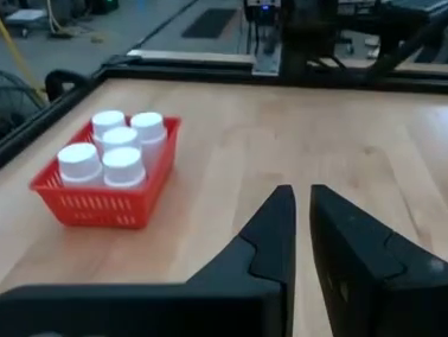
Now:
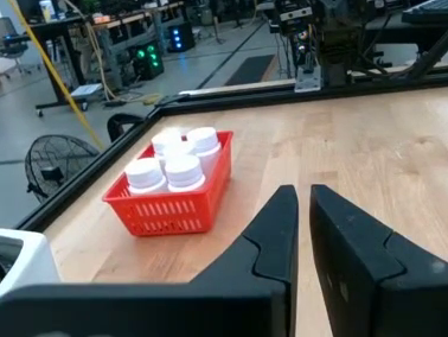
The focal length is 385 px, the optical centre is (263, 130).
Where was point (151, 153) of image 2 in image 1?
[89, 137]
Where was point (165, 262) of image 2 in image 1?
[94, 257]
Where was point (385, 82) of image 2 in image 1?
[343, 78]
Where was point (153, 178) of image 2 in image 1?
[88, 167]
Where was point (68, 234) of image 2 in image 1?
out of view
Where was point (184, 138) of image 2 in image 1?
[127, 121]
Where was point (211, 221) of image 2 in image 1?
[147, 217]
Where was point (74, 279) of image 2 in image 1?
out of view
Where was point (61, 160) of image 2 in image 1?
out of view
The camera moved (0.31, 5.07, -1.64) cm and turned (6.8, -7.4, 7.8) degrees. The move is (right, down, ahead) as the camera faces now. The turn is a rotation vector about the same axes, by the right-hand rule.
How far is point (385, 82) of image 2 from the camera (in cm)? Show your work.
In image 1: (343, 78)
Lens distortion: small
Corrected for the turn = (343, 78) rotated by (-6.8, 7.4, -7.8) degrees = (390, 109)
Shift in y = 109 − 82 = 27 px
Pixels from centre = 109 − 130 = -21 px
Depth = (focal length × move down − pixels from centre × move ahead) / shift = (385 × 5.07 − (-21) × (-1.64)) / 27 = (1951.95 − 34.44) / 27 = 1917.51 / 27 = 71.0 cm
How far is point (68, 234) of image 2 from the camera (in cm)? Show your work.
In image 1: out of view, so can't triangulate
Depth ≈ 43.9 cm
